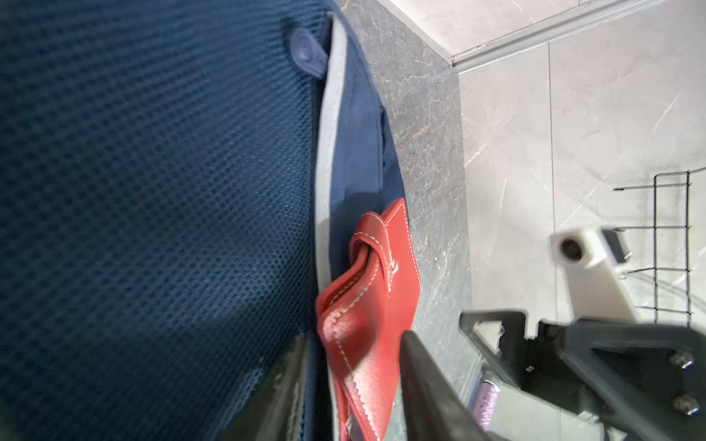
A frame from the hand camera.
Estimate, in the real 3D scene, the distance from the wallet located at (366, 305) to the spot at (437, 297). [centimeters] Roughly 41.8 centimeters.
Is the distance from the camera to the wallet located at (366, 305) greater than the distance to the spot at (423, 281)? no
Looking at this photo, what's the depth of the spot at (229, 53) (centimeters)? The depth is 7.2 centimeters.
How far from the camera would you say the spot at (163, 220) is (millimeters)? Looks like 67 millimeters.
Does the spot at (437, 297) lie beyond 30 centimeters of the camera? yes
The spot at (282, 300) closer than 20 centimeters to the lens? yes
